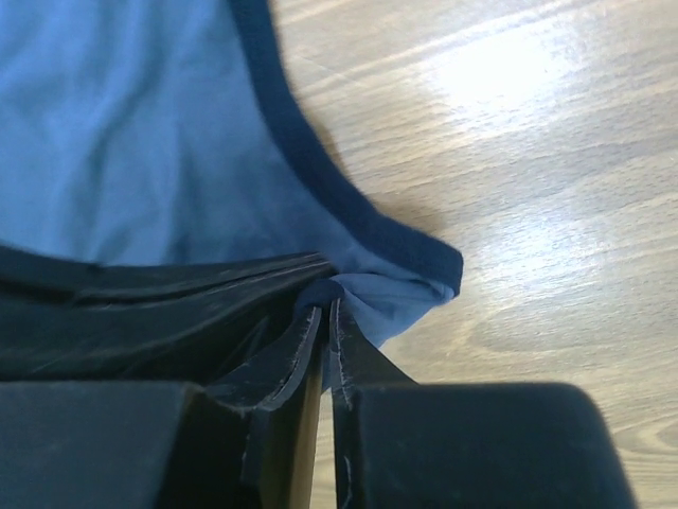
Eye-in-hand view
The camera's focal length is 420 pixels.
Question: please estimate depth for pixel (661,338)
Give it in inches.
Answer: 7.1 inches

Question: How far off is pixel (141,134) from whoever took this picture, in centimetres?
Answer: 18.9 centimetres

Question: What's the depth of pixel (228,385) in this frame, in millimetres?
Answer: 77 millimetres

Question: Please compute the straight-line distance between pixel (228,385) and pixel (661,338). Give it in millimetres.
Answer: 193 millimetres

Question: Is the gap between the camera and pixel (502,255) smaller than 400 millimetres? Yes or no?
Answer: yes

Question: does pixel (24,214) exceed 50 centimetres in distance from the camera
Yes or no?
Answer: no

